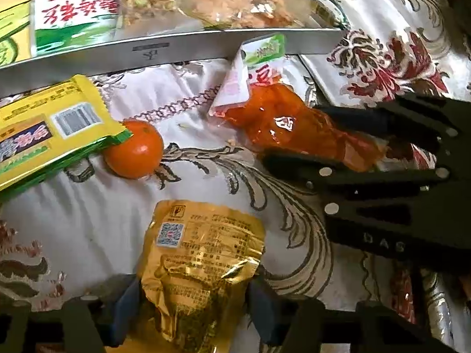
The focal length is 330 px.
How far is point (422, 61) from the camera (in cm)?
22.2
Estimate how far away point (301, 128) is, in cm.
19.4
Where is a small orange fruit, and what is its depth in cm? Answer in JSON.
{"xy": [135, 158], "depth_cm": 17.4}
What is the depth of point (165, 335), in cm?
13.1
